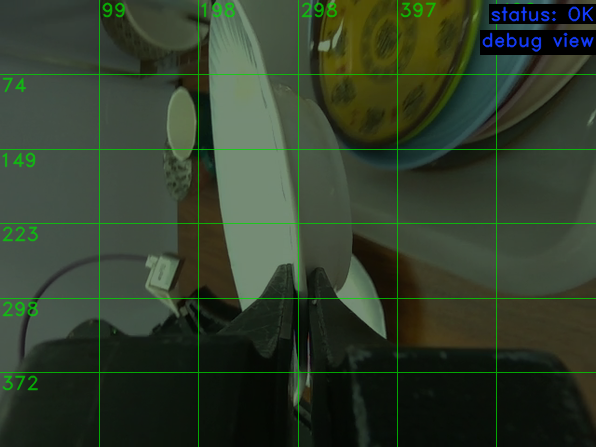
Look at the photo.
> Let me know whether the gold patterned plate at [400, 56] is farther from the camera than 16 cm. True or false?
True.
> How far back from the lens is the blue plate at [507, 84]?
Around 17.8 cm.
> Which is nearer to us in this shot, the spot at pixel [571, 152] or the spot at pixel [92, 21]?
The spot at pixel [571, 152] is nearer the lens.
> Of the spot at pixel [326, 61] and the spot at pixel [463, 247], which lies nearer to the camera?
The spot at pixel [463, 247] is nearer the lens.
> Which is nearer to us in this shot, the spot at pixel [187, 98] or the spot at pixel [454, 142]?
The spot at pixel [454, 142], I think.
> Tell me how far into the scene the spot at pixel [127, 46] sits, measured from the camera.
The depth is 55.2 cm.
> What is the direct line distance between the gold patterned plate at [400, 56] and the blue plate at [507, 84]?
Somewhere around 8.4 cm.
